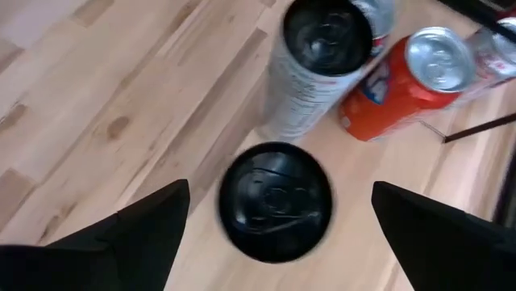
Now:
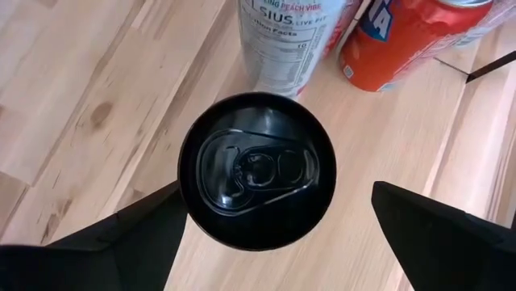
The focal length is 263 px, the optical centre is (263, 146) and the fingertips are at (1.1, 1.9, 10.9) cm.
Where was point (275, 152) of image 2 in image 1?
[290, 188]
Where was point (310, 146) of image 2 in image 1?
[315, 187]
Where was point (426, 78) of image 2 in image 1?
[410, 135]
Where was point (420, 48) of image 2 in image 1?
[406, 115]
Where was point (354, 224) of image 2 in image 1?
[339, 252]
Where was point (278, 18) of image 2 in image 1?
[305, 85]
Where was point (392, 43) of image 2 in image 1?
[385, 107]
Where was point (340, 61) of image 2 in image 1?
[340, 112]
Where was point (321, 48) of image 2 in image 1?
[329, 106]
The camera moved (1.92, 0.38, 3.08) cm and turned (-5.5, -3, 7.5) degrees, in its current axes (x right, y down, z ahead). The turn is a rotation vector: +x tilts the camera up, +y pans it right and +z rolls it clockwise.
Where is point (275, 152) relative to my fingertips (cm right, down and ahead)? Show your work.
In image 1: (290, 188)
Lens distortion: small
Without the rotation = (290, 188) rotated by (5.5, 3, -7.5) degrees = (307, 158)
Disparity in x = 307 - 275 = 32 px
Pixels from centre = 307 - 263 = 44 px
Depth = (focal length × move right - pixels from centre × move ahead) / disparity = (263 × 1.92 - 44 × 3.08) / 32 = (504.96 - 135.52) / 32 = 369.44 / 32 = 11.5 cm
Right of the camera = (x - centre x) × depth / focal length = (275 - 263) × 11.5 / 263 = 0.5 cm
Down from the camera = (y - centre y) × depth / focal length = (152 - 146) × 11.5 / 263 = 0.3 cm
Offset = (right, down, depth) - fingertips = (0.5, 0.3, 11.5) - (1.1, 1.9, 10.9) = (-0.6, -1.6, 0.6) cm
Between the fingers? maybe
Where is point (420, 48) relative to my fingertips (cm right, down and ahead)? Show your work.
In image 1: (406, 115)
Lens distortion: small
Without the rotation = (406, 115) rotated by (5.5, 3, -7.5) degrees = (420, 67)
Disparity in y = 67 - 48 = 19 px
Pixels from centre = 67 - 146 = -79 px
Depth = (focal length × move down - pixels from centre × move ahead) / disparity = (263 × 0.38 - (-79) × 3.08) / 19 = (99.94 - (-243.32)) / 19 = 343.26 / 19 = 18.1 cm
Right of the camera = (x - centre x) × depth / focal length = (420 - 263) × 18.1 / 263 = 10.8 cm
Down from the camera = (y - centre y) × depth / focal length = (48 - 146) × 18.1 / 263 = -6.7 cm
Offset = (right, down, depth) - fingertips = (10.8, -6.7, 18.1) - (1.1, 1.9, 10.9) = (9.7, -8.6, 7.2) cm
Between the fingers? no
